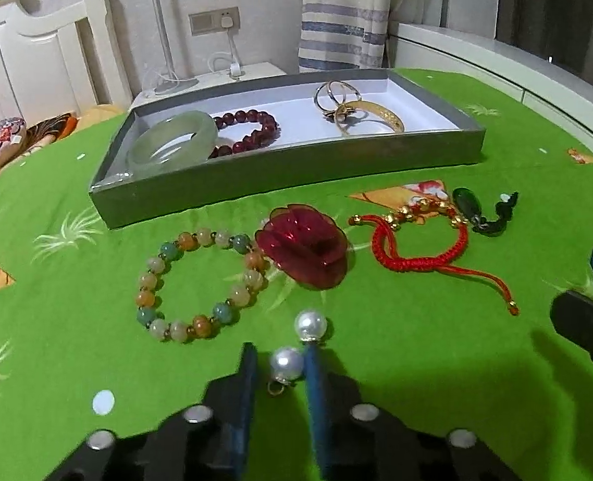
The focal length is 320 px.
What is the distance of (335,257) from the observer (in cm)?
15.0

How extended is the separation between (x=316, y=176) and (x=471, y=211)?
0.343ft

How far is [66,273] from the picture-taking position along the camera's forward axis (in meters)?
0.166

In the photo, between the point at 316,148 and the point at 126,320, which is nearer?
the point at 126,320

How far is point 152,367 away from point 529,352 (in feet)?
0.585

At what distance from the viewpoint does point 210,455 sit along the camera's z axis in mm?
61

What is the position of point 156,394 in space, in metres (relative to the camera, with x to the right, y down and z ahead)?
(-0.059, 0.064, 0.115)

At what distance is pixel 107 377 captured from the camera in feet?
0.392

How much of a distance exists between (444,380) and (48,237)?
10.70 inches

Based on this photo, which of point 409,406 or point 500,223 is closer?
point 409,406

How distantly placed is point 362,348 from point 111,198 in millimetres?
169

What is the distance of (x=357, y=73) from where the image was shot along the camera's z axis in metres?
0.328

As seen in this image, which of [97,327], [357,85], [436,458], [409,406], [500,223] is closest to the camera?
[436,458]

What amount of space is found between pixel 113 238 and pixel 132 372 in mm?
101

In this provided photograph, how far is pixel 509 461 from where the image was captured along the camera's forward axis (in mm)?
85

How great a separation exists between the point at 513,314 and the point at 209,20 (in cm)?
121.4

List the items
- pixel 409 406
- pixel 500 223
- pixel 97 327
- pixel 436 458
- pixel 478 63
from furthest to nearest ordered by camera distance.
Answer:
pixel 478 63
pixel 500 223
pixel 97 327
pixel 409 406
pixel 436 458

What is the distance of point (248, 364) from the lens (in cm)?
10.1

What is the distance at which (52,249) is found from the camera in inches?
7.22

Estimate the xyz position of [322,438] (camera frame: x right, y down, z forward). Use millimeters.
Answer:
(7, 49, 70)

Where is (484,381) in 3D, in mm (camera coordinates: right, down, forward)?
(83, 59, 112)

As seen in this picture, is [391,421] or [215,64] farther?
[215,64]

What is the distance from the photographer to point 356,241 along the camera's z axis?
17.4 cm
